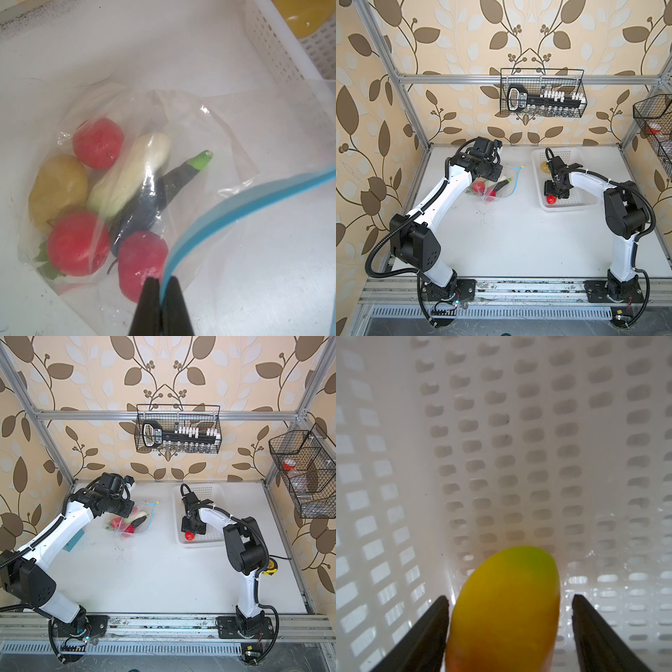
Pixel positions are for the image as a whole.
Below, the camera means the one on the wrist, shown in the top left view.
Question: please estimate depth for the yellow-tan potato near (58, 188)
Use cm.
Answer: The depth is 26.6 cm.

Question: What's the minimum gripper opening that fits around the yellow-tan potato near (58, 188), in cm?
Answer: 5.5 cm, roughly.

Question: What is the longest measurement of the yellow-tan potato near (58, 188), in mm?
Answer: Probably 79 mm.

